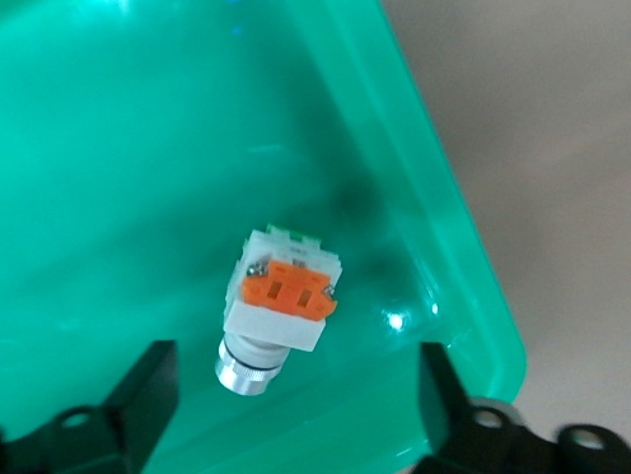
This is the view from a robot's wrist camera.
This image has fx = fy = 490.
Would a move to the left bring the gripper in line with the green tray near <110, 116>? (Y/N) Y
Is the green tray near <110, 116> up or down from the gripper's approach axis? up
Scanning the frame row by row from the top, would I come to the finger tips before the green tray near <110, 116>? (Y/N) N
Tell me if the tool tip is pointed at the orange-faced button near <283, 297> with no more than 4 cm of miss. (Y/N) Y
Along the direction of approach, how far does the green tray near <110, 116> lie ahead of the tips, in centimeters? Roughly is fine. 2 cm
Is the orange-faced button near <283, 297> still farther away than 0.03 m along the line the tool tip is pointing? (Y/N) N
